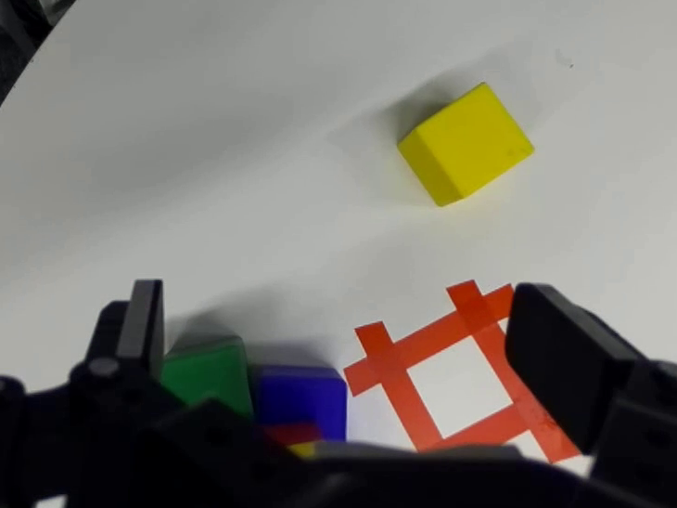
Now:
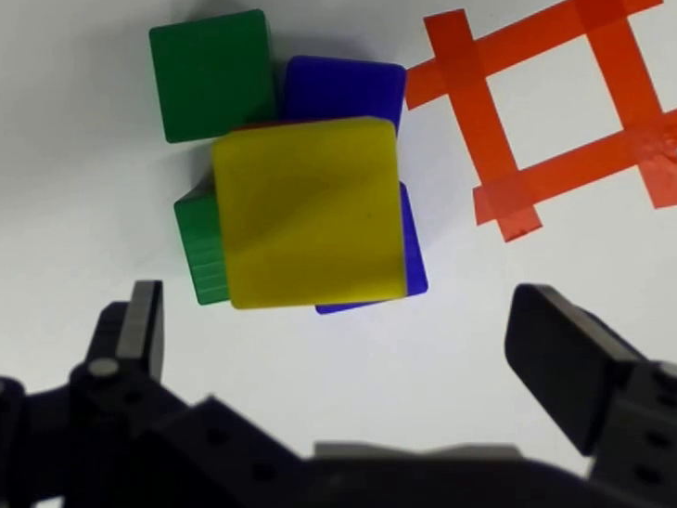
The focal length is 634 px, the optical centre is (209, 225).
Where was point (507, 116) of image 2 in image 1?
[426, 398]
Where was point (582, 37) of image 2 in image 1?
[469, 337]
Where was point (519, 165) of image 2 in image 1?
[443, 435]
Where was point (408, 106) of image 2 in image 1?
[352, 394]
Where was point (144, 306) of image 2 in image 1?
on the gripper
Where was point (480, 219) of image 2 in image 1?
hidden
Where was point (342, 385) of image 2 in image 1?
out of view
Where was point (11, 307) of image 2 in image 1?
out of view
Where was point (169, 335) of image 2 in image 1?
out of view
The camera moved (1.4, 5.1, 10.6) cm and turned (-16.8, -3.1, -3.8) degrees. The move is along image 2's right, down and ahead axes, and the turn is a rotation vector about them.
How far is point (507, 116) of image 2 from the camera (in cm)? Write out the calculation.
In image 1: (426, 398)
Lens distortion: small
With the camera's turn undone = (426, 398) rotated by (16.8, 3.1, 3.8) degrees = (450, 224)
Parallax in y = 224 - 116 = 108 px
Pixels from centre = 224 - 225 = -1 px
Depth = (focal length · move down - pixels from centre · move ahead) / parallax = (634 · 5.1 - (-1) · 10.6) / 108 = (3233.4 - (-10.6)) / 108 = 3244 / 108 = 30.0 cm
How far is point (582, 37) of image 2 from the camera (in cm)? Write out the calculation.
In image 1: (469, 337)
Lens distortion: small
With the camera's turn undone = (469, 337) rotated by (16.8, 3.1, 3.8) degrees = (505, 169)
Parallax in y = 169 - 37 = 132 px
Pixels from centre = 169 - 225 = -56 px
Depth = (focal length · move down - pixels from centre · move ahead) / parallax = (634 · 5.1 - (-56) · 10.6) / 132 = (3233.4 - (-593.6)) / 132 = 3827 / 132 = 29.0 cm
